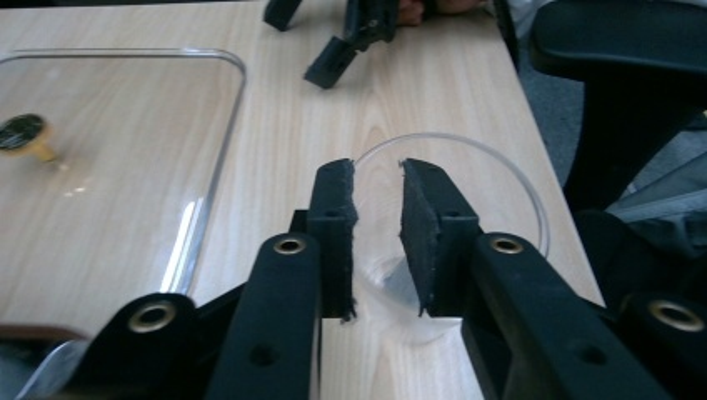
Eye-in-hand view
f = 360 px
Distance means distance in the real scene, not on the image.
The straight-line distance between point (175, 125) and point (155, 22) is 15.2 centimetres.
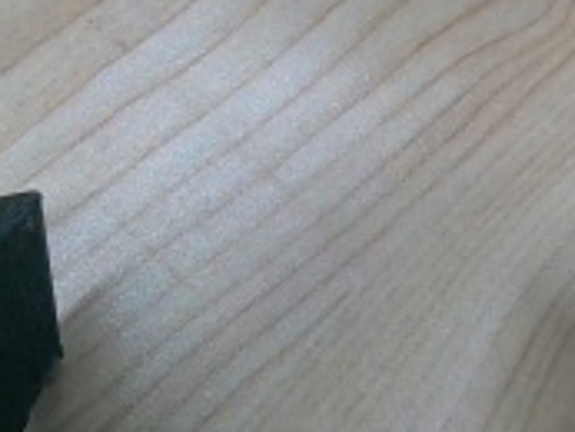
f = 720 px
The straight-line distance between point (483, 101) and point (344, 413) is 5.9 centimetres.
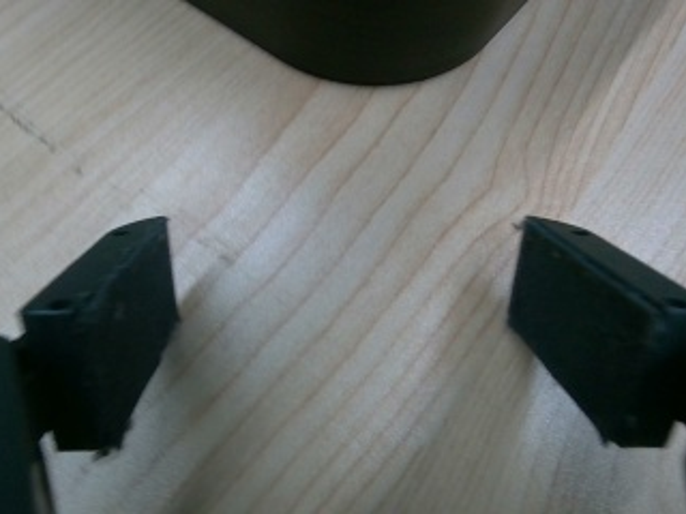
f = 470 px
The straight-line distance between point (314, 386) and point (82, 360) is 5.1 centimetres.
